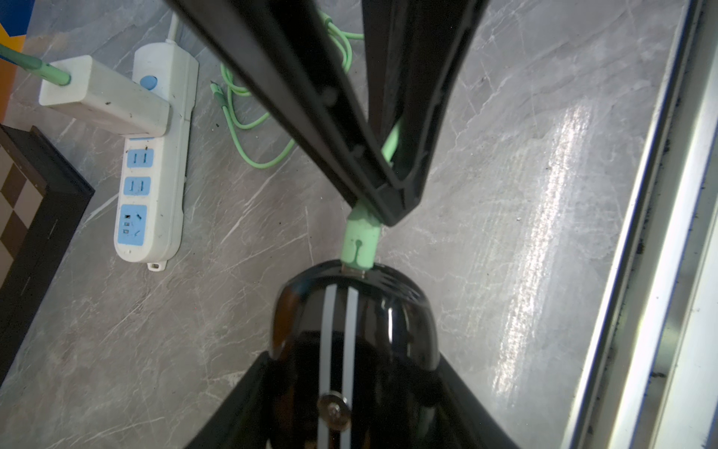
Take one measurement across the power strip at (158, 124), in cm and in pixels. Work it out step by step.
Actual span ≈ 18.9 cm
Opposite edges: (144, 262), (168, 41)
Span in pixels = √((168 − 144)² + (262 − 41)²) = 222 px
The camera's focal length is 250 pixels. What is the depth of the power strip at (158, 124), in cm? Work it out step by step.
Distance from the camera = focal length × actual span ÷ span in pixels = 250 × 18.9 ÷ 222 = 21.3 cm
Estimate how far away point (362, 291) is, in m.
0.070
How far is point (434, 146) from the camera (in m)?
0.070
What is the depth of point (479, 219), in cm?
17.2
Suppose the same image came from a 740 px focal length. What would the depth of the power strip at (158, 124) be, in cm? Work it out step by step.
Distance from the camera = focal length × actual span ÷ span in pixels = 740 × 18.9 ÷ 222 = 63.0 cm
